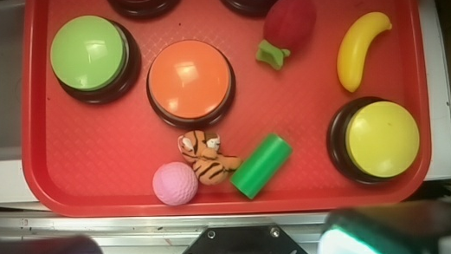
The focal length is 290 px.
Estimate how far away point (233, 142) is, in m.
0.28
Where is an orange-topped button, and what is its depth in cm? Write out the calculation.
Pixel: (190, 81)
Edge pixels: (147, 83), (235, 83)
Size in the image = 235 - 147 = 88 px
Actual size: about 7.9 cm
Distance from the camera = focal length * actual size / size in the image = 290 * 7.9 / 88 = 26.0 cm
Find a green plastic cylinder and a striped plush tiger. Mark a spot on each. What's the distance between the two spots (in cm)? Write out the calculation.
Green plastic cylinder: pixel (260, 166), depth: about 26.0 cm
Striped plush tiger: pixel (207, 158), depth: about 26.1 cm
Gap in the image plane: about 4.9 cm
Depth gap = 26.1 - 26.0 = 0.1 cm
Distance = sqrt(gap in the image plane^2 + depth gap^2) = sqrt(4.9^2 + 0.1^2) = 4.9 cm
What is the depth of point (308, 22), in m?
0.26
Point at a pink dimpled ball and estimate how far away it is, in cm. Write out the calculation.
Pixel: (175, 183)
Edge pixels: (153, 188), (197, 179)
Size in the image = sqrt((197 - 153)^2 + (188 - 179)^2) = 45 px
Actual size: about 4.0 cm
Distance from the camera = focal length * actual size / size in the image = 290 * 4.0 / 45 = 25.8 cm
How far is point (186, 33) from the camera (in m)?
0.29
